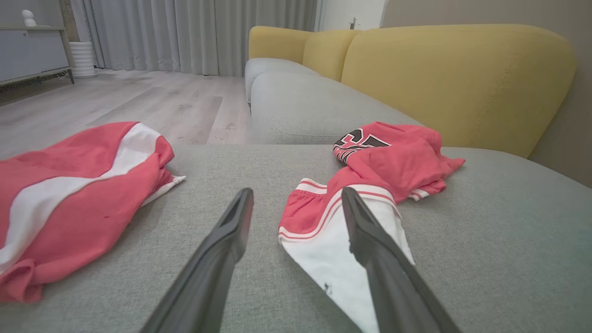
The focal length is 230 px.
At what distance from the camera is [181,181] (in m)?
0.265

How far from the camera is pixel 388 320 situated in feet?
0.198

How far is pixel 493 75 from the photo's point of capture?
0.600m

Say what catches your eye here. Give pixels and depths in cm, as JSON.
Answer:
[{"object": "garment", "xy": [398, 157], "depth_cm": 27.8}]

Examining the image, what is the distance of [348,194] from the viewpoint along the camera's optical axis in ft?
0.323

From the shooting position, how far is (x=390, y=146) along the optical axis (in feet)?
0.982

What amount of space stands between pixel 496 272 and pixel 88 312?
31.9 centimetres

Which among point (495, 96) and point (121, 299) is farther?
point (495, 96)

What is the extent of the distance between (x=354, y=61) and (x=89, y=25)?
3436 millimetres

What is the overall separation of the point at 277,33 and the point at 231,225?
9.258ft

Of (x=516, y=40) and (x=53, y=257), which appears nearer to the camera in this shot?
(x=53, y=257)

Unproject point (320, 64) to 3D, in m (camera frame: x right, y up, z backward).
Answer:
(0.206, 0.959, -1.929)

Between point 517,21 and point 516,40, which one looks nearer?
point 516,40

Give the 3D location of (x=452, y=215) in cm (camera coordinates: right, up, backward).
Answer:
(17.9, -4.5, -25.5)

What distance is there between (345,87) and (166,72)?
2.942 meters

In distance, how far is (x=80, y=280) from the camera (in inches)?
6.02

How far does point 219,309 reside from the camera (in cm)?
6.5

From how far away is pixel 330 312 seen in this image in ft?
0.507
